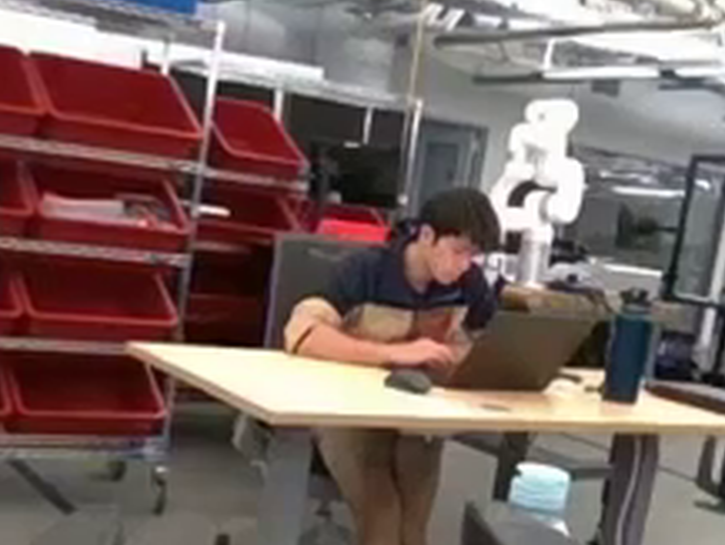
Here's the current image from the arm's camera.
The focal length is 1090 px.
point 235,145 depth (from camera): 426.7 cm
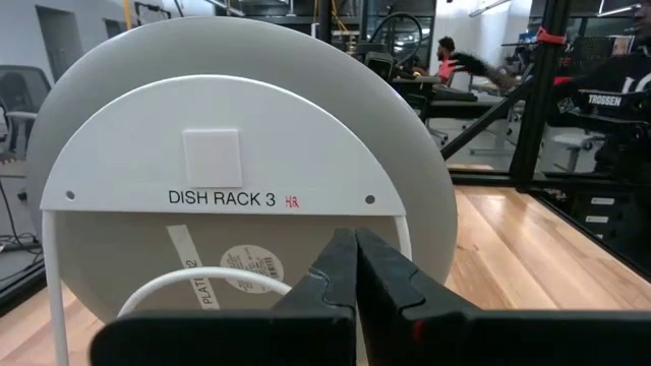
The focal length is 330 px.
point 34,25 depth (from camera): 422.1 cm
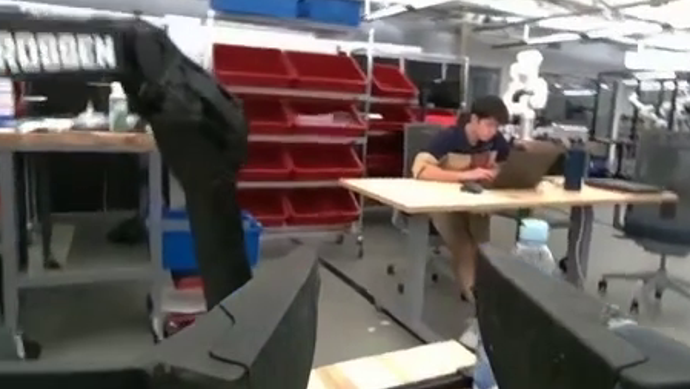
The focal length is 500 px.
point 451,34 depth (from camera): 527.2 cm
